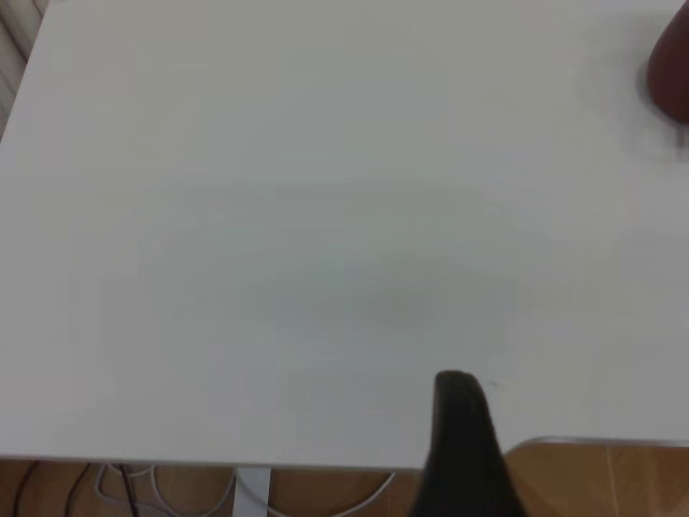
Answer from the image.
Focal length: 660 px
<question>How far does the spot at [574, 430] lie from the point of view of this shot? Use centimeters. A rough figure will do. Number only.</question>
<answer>45</answer>
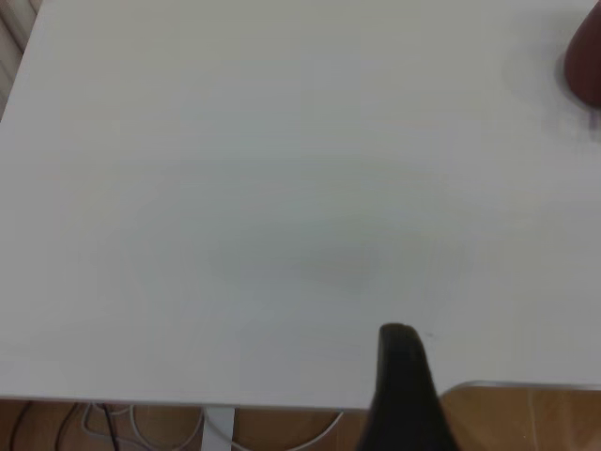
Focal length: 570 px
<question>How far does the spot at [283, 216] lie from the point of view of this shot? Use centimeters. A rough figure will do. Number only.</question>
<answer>51</answer>
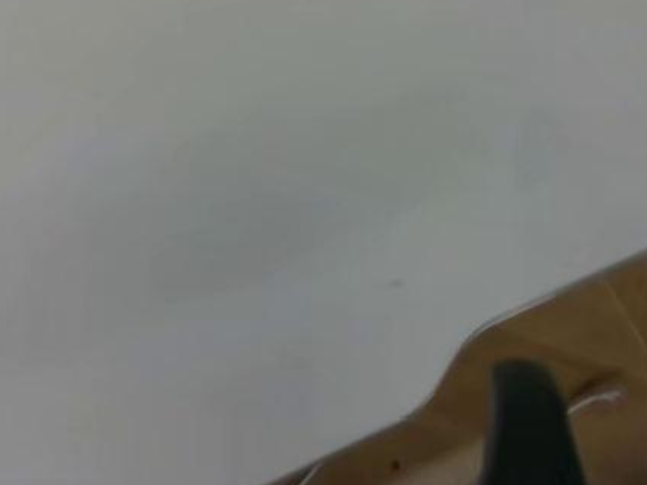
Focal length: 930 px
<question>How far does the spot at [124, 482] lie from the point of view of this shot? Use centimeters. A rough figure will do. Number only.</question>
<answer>44</answer>
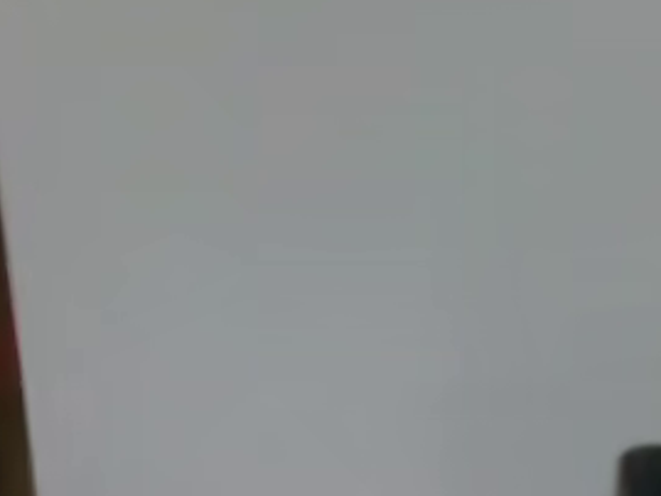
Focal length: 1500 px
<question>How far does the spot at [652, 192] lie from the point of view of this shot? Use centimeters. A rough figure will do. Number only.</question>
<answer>57</answer>
